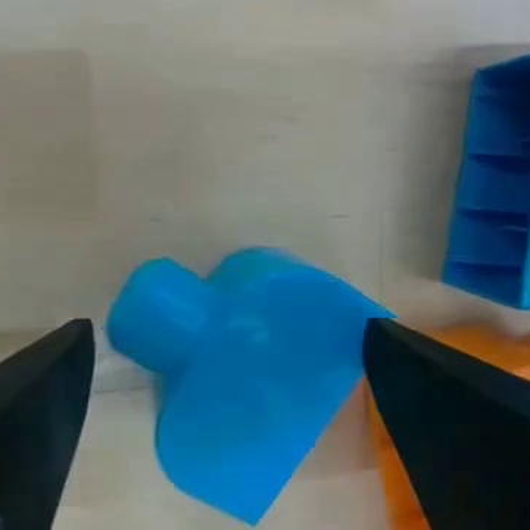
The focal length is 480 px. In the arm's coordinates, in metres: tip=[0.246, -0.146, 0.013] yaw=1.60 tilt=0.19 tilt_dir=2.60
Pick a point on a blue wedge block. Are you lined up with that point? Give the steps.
Blue wedge block: at (240, 374)
Spot straight below the gripper: (242, 343)
Offset right in the image ≈ 0.000 m
Offset up in the image ≈ -0.007 m
Image right, in the arm's axes = (cos(yaw), sin(yaw)) = (cos(1.60), sin(1.60)) = (-0.029, 1.000)
Image up, in the arm's axes = (-sin(yaw), cos(yaw)) = (-1.000, -0.029)
Move = offset right × image right + offset up × image up = 0.000 × (-0.029, 1.000) + (-0.007) × (-1.000, -0.029) = (0.007, 0.000) m
New position = tip + move = (0.246, -0.146) + (0.007, 0.000) = (0.253, -0.146) m
Distance to move = √(0.007² + 0.000²) = 0.007 m
Lined up (within 0.02 m)? 0.007 < 0.02, so yes
